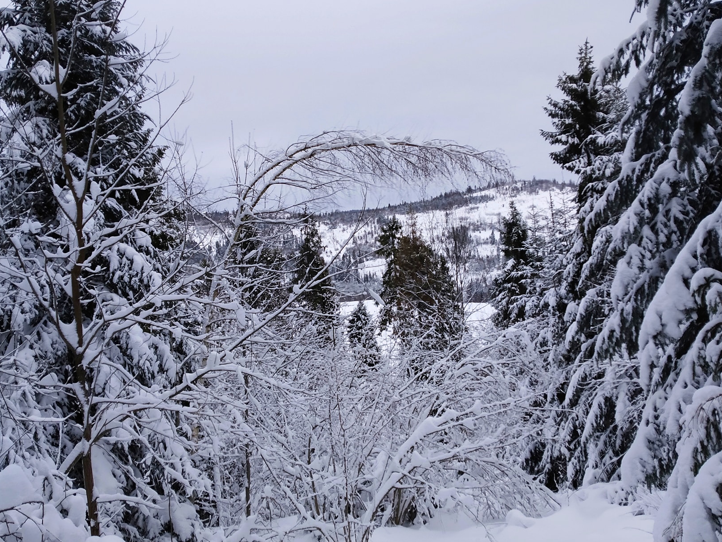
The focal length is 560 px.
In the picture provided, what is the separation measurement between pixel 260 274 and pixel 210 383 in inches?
78.0

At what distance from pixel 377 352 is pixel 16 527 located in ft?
28.7

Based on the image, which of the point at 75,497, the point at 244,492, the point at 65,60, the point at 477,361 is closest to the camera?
the point at 75,497

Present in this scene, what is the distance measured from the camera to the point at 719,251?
342cm

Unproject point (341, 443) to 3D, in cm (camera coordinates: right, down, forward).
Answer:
(-24, 215, 708)

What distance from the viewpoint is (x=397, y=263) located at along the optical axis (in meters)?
24.5

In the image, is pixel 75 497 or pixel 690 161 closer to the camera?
pixel 75 497

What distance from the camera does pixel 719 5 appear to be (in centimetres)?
380

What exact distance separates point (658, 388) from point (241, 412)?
3542 mm

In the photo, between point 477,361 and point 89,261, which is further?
point 477,361

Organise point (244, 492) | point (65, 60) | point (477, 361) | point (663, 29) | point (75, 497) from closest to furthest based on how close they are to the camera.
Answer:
point (75, 497)
point (663, 29)
point (65, 60)
point (244, 492)
point (477, 361)

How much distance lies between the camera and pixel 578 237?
41.1 ft

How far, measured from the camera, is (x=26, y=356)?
19.1ft

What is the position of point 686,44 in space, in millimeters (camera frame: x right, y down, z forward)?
(2297, -1600, 3891)

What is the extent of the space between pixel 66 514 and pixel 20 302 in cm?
360

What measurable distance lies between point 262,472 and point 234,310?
4.71 metres

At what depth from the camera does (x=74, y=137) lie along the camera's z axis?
6878 millimetres

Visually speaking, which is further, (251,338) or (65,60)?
(65,60)

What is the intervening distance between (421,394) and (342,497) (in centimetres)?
246

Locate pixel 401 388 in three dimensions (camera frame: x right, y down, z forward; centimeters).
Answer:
(59, 171, 826)

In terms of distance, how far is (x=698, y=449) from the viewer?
3.06 metres

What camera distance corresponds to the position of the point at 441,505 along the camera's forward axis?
30.0 ft

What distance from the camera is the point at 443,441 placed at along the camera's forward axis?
10141 millimetres
